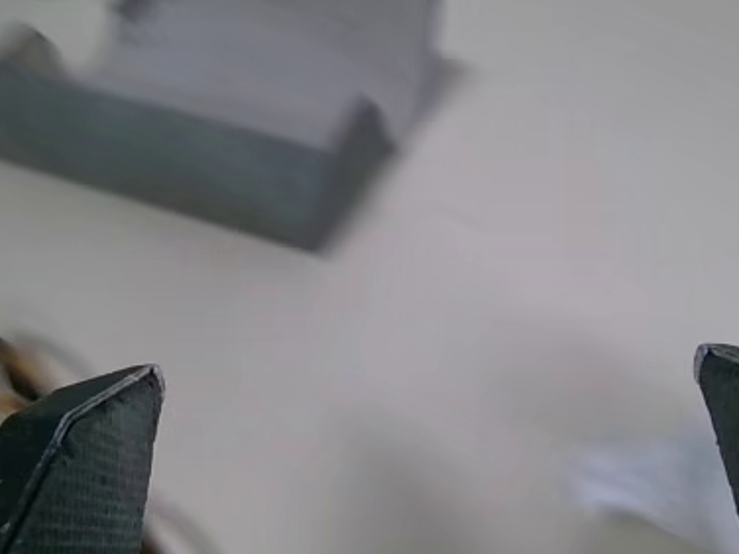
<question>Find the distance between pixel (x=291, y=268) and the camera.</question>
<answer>around 245 mm</answer>
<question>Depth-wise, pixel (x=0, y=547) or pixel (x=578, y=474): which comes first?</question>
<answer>pixel (x=0, y=547)</answer>
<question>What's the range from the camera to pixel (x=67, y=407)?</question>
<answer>around 77 mm</answer>
